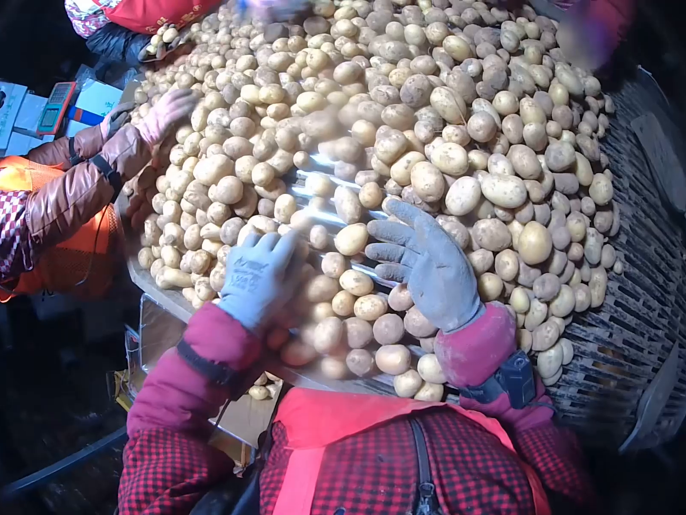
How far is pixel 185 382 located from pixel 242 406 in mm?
448

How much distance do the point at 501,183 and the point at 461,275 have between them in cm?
13.7

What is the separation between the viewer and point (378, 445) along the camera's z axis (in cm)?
16.1

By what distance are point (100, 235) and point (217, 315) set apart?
470mm

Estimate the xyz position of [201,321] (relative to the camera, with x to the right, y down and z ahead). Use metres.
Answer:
(-0.167, 0.076, 0.275)

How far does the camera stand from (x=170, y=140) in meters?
0.43

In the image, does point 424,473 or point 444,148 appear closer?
point 424,473

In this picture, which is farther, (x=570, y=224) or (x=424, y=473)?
(x=570, y=224)

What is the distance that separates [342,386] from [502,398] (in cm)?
24.0

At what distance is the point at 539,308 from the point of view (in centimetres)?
28.9

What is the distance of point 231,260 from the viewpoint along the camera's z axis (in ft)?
1.05

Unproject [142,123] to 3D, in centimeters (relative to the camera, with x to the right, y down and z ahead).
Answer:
(-39.7, -27.4, 36.4)

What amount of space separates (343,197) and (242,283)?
184 mm

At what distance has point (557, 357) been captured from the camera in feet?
0.92

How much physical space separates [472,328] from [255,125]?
45.9 centimetres

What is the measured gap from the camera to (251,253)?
1.045 ft

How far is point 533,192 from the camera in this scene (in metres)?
0.27

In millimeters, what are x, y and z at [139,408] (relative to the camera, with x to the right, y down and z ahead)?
(-239, 181, 204)

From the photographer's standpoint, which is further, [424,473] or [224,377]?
[224,377]

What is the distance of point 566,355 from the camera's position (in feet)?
0.96

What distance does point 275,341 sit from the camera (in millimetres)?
415
